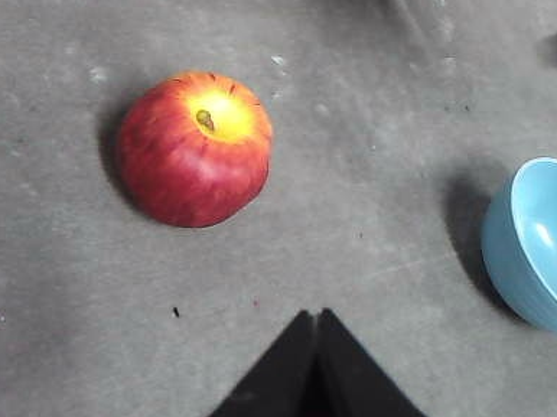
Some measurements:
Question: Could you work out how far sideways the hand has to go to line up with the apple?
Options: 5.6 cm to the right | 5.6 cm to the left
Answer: 5.6 cm to the left

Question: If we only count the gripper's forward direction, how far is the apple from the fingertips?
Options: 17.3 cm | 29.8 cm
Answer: 17.3 cm

